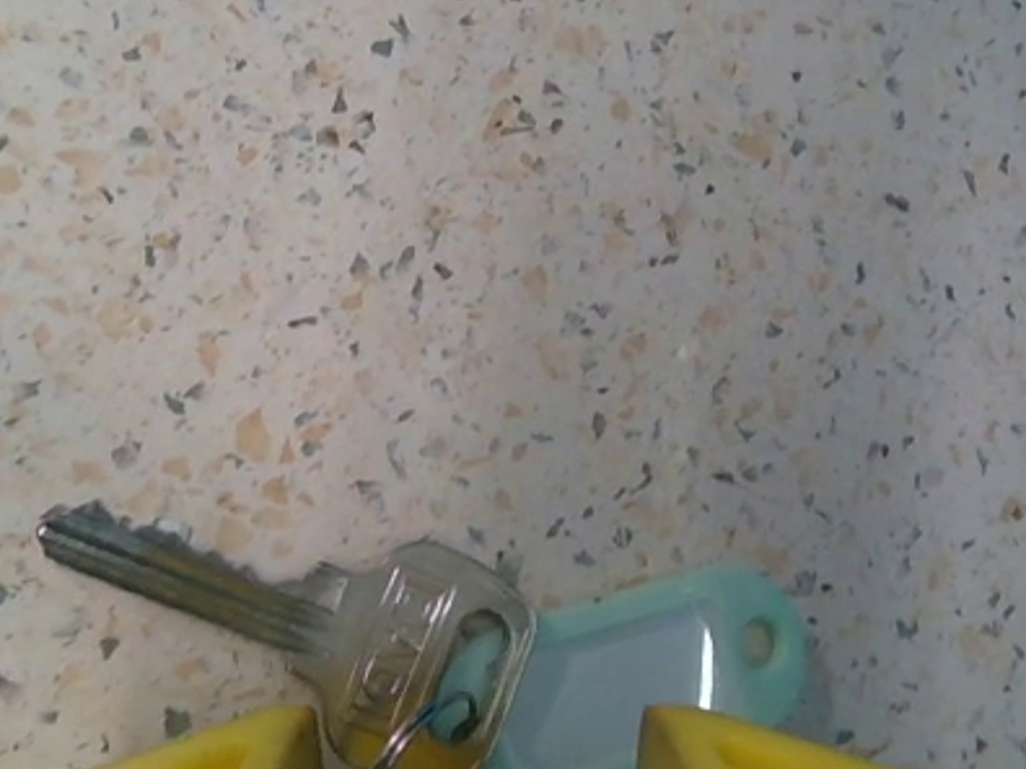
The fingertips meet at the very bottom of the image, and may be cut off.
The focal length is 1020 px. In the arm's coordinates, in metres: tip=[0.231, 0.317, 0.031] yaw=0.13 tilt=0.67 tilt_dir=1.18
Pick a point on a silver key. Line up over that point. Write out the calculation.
Silver key: at (296, 601)
Spot straight below the gripper: (419, 718)
Error right in the picture ≈ -0.013 m
Error up in the picture ≈ 0.013 m
Picture right, in the arm's axes = (cos(yaw), sin(yaw)) = (cos(0.13), sin(0.13)) = (0.992, 0.130)
Picture up, in the arm's axes = (-sin(yaw), cos(yaw)) = (-0.130, 0.992)
Move = error right * picture right + error up * picture up = -0.013 * (0.992, 0.130) + 0.013 * (-0.130, 0.992) = (-0.015, 0.011) m
Target = tip + move = (0.231, 0.317) + (-0.015, 0.011) = (0.216, 0.328) m
Distance to move = sqrt((-0.015)^2 + 0.011^2) = 0.019 m
Lined up to begin with (within 0.02 m)? 0.019 < 0.02, so yes
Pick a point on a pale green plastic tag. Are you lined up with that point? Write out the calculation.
Pale green plastic tag: at (659, 677)
Spot straight below the gripper: (419, 718)
Error right in the picture ≈ 0.031 m
Error up in the picture ≈ 0.002 m
Picture right, in the arm's axes = (cos(yaw), sin(yaw)) = (cos(0.13), sin(0.13)) = (0.992, 0.130)
Picture up, in the arm's axes = (-sin(yaw), cos(yaw)) = (-0.130, 0.992)
Move = error right * picture right + error up * picture up = 0.031 * (0.992, 0.130) + 0.002 * (-0.130, 0.992) = (0.030, 0.006) m
Target = tip + move = (0.231, 0.317) + (0.030, 0.006) = (0.261, 0.323) m
Distance to move = sqrt(0.030^2 + 0.006^2) = 0.031 m
Lined up (within 0.02 m)? 0.031 >= 0.02, so no
